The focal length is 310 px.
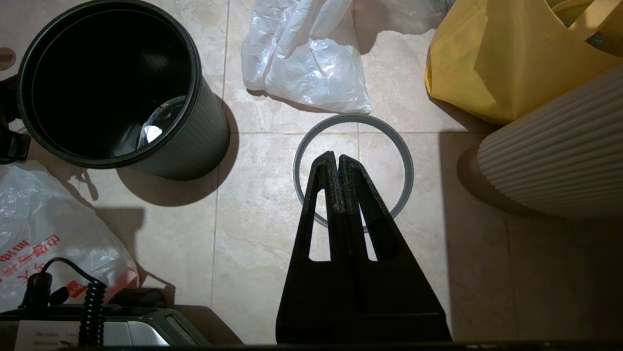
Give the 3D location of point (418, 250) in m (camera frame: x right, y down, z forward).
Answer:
(0.223, 0.149, 0.642)

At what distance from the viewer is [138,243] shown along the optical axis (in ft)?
2.155

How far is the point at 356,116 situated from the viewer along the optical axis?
686mm

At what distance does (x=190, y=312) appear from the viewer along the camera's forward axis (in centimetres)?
63.3

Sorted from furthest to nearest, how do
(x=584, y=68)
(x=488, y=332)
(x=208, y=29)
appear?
(x=208, y=29)
(x=488, y=332)
(x=584, y=68)

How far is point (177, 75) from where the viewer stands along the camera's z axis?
2.043 feet

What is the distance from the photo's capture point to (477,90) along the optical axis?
577 mm

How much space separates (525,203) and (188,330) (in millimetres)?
583

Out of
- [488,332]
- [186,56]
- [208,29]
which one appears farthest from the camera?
[208,29]

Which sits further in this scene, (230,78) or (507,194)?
(230,78)

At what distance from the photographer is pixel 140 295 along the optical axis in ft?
1.857

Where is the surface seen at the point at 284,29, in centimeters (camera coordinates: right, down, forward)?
(-4.6, -26.7, 56.0)

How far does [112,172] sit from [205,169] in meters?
0.224

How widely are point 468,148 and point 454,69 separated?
171 millimetres

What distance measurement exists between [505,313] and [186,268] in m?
0.659

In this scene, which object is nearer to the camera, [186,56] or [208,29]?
[186,56]

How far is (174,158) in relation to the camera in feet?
1.576

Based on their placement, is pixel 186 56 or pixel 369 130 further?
pixel 369 130

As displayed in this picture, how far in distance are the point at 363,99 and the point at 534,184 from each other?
34.8 cm

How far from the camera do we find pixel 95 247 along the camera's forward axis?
0.631 metres

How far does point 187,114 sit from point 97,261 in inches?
15.73

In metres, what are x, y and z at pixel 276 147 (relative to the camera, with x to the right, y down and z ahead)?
(-0.075, -0.066, 0.681)

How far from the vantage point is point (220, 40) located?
2.366ft
